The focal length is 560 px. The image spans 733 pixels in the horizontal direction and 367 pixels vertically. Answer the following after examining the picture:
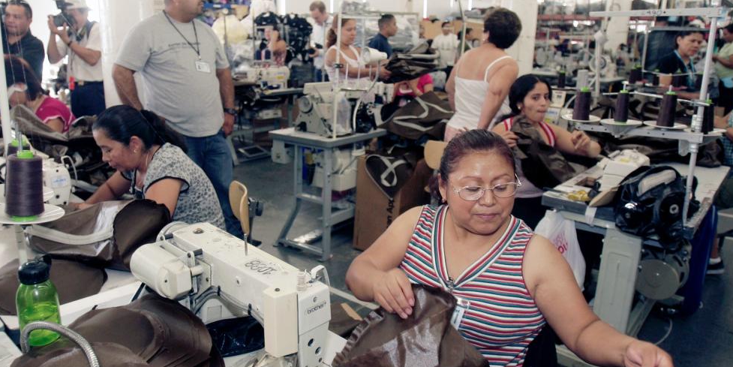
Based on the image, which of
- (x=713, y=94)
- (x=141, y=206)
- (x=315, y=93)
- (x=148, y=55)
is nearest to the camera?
(x=141, y=206)

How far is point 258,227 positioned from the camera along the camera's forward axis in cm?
448

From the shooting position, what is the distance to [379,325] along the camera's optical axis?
3.57 feet

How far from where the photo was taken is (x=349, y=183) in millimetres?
3984

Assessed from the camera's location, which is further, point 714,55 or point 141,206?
point 714,55

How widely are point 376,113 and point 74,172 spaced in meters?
2.67

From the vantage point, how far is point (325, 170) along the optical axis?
12.4 ft

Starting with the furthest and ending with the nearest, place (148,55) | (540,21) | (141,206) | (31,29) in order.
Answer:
1. (540,21)
2. (148,55)
3. (31,29)
4. (141,206)

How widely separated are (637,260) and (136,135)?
2110 mm

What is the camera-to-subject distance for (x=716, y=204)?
3.60 m

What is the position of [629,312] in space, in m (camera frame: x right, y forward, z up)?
(1.17, 2.55, -0.58)

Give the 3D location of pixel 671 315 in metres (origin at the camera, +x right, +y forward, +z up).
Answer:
(1.70, 3.23, -0.74)

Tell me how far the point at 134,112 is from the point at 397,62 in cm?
246

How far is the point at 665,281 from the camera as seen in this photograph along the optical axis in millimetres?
2552

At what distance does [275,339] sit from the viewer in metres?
1.10

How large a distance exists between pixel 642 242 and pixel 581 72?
1.21m

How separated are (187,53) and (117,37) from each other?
3.91 feet

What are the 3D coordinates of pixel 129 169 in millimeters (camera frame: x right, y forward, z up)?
(-938, 2151, 54)

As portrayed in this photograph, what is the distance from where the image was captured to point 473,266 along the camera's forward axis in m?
1.47

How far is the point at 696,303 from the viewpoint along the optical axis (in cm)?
326

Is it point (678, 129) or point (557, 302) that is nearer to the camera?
point (557, 302)

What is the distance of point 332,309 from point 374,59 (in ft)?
8.37

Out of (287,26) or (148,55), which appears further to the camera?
(287,26)
